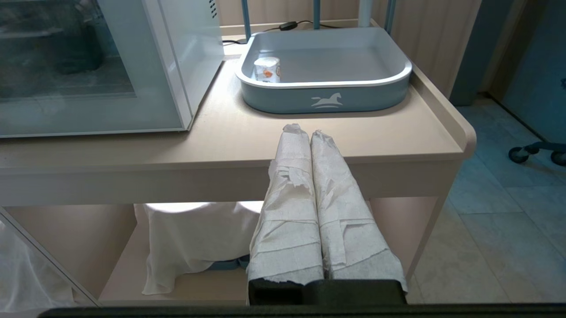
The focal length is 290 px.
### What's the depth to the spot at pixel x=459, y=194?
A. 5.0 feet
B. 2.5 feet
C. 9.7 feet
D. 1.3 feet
A. 5.0 feet

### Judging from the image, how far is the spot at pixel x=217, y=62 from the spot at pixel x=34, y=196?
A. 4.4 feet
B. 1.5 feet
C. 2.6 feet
B. 1.5 feet

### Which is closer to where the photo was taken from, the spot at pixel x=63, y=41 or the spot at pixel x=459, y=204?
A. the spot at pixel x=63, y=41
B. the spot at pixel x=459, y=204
A. the spot at pixel x=63, y=41

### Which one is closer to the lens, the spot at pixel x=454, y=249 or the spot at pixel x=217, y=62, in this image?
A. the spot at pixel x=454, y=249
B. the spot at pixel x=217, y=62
B. the spot at pixel x=217, y=62

